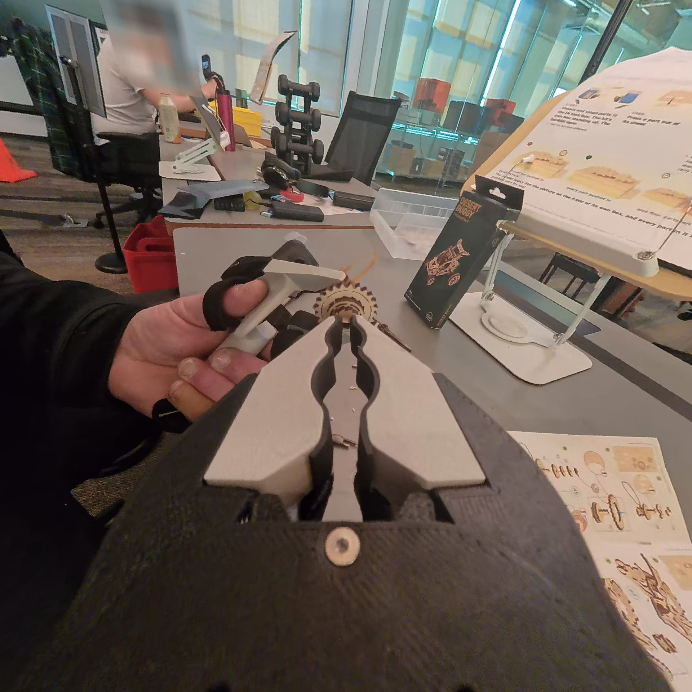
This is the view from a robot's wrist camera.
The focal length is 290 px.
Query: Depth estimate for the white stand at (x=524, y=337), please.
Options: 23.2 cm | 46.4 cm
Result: 46.4 cm
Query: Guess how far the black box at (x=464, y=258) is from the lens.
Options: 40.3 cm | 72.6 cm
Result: 40.3 cm
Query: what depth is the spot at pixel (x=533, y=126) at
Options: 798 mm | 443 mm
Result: 443 mm
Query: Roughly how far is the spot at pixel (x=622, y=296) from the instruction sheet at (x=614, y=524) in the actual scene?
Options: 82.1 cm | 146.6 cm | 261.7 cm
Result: 261.7 cm
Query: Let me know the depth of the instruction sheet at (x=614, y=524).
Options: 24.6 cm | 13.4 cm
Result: 24.6 cm
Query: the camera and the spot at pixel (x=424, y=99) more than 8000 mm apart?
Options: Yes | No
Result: No
